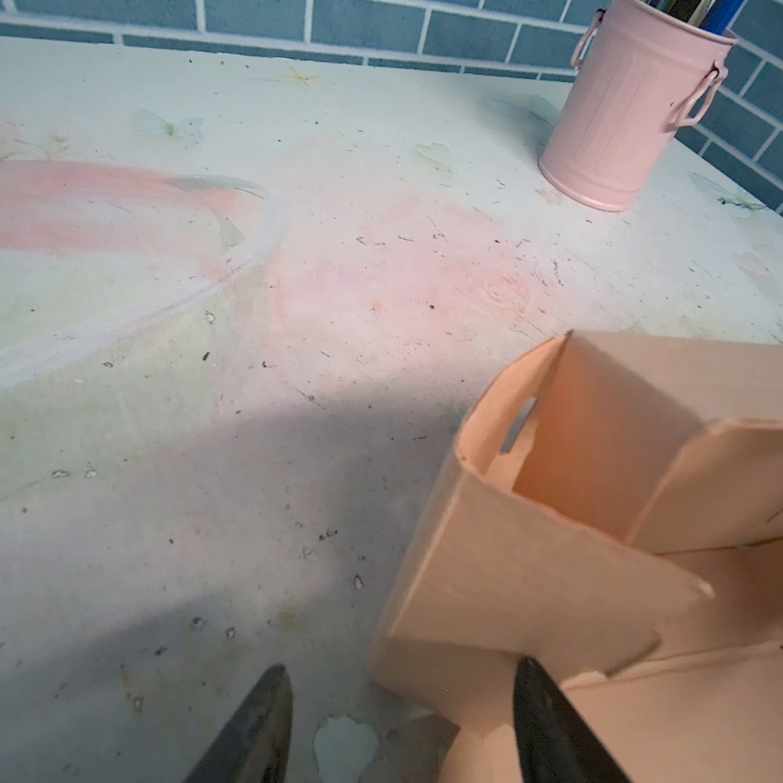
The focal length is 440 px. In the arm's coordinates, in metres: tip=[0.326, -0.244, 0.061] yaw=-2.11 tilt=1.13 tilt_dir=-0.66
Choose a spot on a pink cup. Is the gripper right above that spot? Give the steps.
Pink cup: at (654, 63)
Where the gripper would land: (352, 716)
Offset right in the picture ~ 0.179 m
Offset up in the picture ~ 0.360 m
Picture right, in the arm's axes = (cos(yaw), sin(yaw)) = (cos(-2.11), sin(-2.11)) = (-0.513, -0.858)
Picture up, in the arm's axes = (-sin(yaw), cos(yaw)) = (0.858, -0.513)
Move = offset right * picture right + offset up * picture up = 0.179 * (-0.513, -0.858) + 0.360 * (0.858, -0.513) = (0.217, -0.338) m
Target = tip + move = (0.326, -0.244) + (0.217, -0.338) = (0.543, -0.582) m
Length of the move = sqrt(0.217**2 + (-0.338)**2) = 0.402 m
Lined up (within 0.02 m)? 0.402 >= 0.02, so no
